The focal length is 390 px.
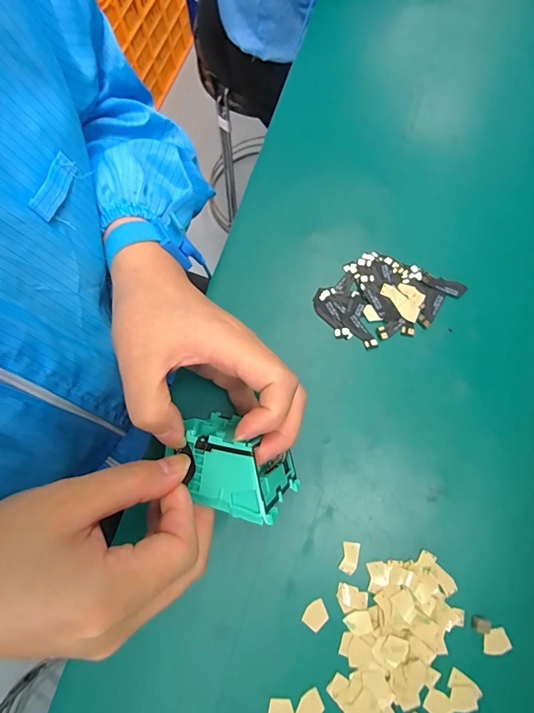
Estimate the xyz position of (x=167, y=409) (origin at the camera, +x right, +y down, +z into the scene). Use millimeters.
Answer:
(-51, 27, 200)

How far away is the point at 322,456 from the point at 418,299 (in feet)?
0.492

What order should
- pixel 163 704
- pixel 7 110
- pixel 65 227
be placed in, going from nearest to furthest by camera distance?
pixel 7 110 → pixel 65 227 → pixel 163 704

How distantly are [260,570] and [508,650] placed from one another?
0.550 ft

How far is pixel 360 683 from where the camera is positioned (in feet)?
0.808

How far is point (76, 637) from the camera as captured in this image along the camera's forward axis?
0.151 metres

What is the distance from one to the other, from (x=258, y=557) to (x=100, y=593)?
0.447 ft

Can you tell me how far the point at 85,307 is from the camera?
0.789 feet

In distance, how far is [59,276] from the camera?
225 millimetres

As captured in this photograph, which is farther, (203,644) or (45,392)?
(203,644)

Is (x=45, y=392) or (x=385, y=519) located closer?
(x=45, y=392)

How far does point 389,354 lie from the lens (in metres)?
0.308

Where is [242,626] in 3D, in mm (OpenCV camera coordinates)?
(-16, 180, 260)

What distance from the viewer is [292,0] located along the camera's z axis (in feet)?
1.669

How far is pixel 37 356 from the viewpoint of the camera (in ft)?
0.686

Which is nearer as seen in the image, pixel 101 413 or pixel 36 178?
pixel 36 178

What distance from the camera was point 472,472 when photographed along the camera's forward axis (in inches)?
11.10

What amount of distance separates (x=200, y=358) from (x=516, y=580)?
0.855 ft

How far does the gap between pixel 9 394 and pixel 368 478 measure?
232 millimetres

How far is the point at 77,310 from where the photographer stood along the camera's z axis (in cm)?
23.7

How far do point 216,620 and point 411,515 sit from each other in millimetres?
152

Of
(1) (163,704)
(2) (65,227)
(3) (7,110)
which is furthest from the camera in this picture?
(1) (163,704)

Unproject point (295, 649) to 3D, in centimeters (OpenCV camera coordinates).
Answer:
(1.9, 19.1, 25.4)
